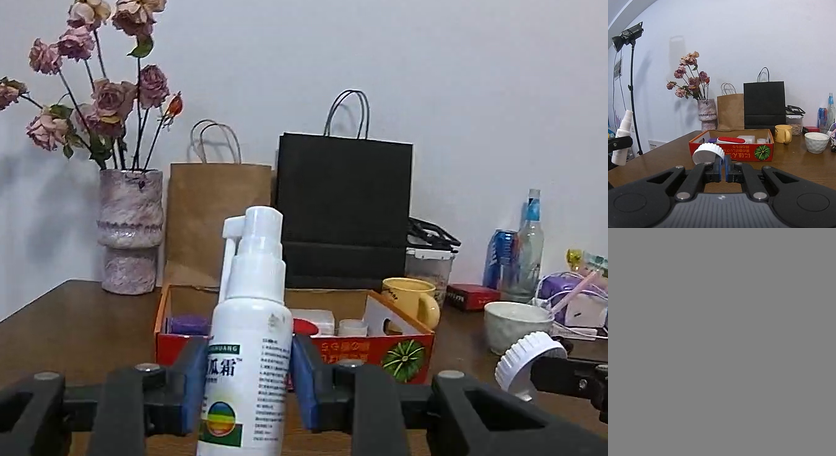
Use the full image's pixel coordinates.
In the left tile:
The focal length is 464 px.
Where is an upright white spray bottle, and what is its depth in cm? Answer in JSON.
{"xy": [247, 364], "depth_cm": 13.1}
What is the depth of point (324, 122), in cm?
93.0
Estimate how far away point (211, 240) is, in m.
0.894
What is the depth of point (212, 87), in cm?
92.4
